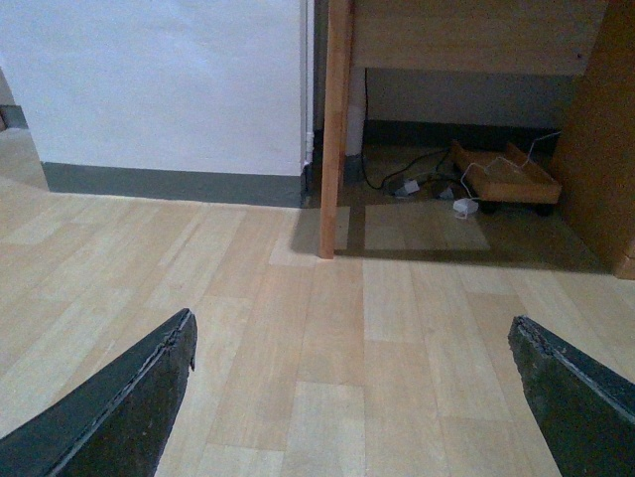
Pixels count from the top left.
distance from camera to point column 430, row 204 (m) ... 1.36
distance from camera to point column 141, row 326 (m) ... 0.83
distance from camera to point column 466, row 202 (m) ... 1.32
